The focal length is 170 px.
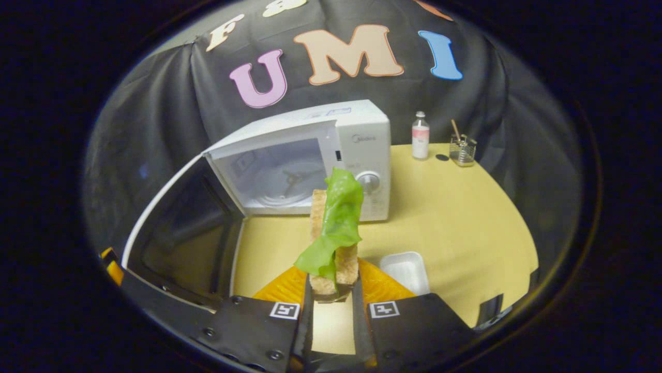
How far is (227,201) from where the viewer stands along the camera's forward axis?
0.37 m

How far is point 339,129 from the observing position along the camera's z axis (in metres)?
0.23

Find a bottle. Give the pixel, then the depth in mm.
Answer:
(420, 136), 470 mm

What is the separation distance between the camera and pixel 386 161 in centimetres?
25.5

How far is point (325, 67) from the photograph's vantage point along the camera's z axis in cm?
44.2

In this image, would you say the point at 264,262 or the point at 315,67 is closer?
the point at 264,262

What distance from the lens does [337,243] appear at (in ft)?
0.36

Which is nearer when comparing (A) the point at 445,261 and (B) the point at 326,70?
(A) the point at 445,261

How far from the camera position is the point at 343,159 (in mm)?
265

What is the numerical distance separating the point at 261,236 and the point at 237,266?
11.5cm

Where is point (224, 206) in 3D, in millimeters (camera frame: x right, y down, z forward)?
(-281, 49, 366)

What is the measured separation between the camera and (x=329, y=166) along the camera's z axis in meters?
0.31

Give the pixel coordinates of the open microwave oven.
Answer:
(310, 160)

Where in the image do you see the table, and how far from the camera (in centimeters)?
(455, 207), 34.1 centimeters

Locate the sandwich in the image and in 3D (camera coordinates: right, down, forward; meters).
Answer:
(333,243), at (0.001, 0.041, 0.108)

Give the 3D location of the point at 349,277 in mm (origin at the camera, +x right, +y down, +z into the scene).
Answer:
(12, 69, 100)

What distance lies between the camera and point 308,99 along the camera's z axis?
54.7 centimetres

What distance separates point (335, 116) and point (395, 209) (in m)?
0.28

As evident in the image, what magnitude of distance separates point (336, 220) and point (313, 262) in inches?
1.55

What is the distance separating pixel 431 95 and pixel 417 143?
0.25 meters

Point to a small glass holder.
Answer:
(462, 149)

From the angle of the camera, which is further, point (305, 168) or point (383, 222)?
point (305, 168)

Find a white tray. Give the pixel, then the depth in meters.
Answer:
[406, 272], 0.256 meters
